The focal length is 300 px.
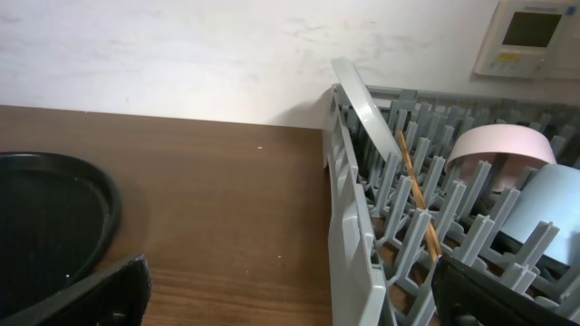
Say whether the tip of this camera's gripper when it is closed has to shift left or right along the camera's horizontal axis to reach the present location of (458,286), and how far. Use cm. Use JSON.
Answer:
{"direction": "right", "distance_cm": 4.8}

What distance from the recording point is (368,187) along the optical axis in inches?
16.09

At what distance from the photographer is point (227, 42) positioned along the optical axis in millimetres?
546

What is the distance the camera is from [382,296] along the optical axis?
0.17 meters

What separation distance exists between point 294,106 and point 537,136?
0.39 meters

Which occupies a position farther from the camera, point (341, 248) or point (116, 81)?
point (116, 81)

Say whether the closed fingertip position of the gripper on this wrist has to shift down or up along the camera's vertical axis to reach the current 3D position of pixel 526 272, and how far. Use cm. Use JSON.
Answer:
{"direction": "down", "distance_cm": 3.8}

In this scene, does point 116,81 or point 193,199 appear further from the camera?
point 116,81

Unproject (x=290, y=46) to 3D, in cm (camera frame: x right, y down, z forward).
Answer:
(0.6, -21.5, 54.7)

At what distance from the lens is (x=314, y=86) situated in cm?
58.2

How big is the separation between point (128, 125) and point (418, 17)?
22.73 inches

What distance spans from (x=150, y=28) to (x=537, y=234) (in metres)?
0.63

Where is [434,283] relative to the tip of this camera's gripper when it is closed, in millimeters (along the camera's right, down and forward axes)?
(48, 5, 0)

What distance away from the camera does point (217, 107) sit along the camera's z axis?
610 mm

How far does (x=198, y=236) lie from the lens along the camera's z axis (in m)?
0.34

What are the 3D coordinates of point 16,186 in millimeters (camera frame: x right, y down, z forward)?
(-359, 33, 387)

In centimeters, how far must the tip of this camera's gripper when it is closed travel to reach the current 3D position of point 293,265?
22.8

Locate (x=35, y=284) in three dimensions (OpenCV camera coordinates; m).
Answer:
(-0.231, 0.113, 0.268)

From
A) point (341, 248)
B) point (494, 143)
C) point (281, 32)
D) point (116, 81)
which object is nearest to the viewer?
point (341, 248)

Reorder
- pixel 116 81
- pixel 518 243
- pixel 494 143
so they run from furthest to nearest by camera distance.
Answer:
1. pixel 116 81
2. pixel 494 143
3. pixel 518 243

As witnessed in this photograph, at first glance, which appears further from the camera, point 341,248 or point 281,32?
point 281,32

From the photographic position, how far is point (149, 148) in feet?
1.65

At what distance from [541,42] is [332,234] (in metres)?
0.53

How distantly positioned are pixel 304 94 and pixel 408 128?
209 mm

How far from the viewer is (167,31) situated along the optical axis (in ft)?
1.77

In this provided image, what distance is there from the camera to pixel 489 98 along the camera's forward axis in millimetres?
554

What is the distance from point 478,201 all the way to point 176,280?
14.40 inches
